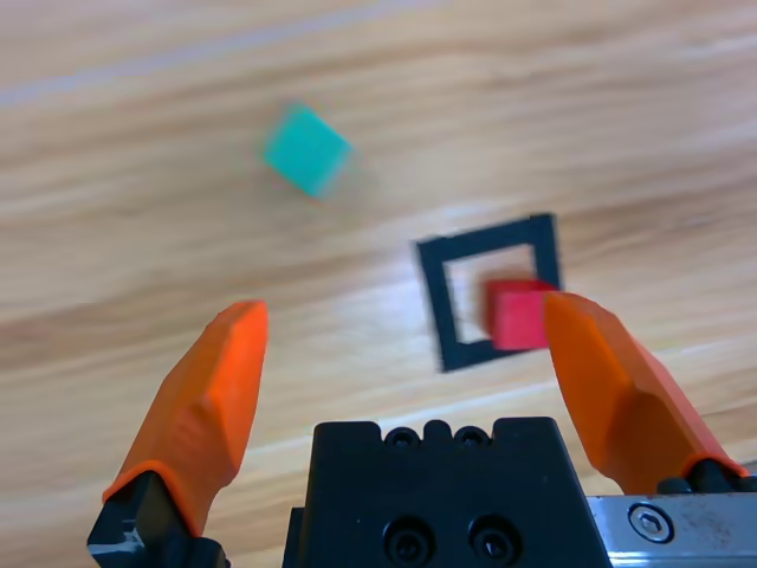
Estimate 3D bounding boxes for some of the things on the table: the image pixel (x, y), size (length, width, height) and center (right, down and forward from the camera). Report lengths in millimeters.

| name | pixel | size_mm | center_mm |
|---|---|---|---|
| red cube | [515, 309] | [45, 37, 45] | [94, 18, 324] |

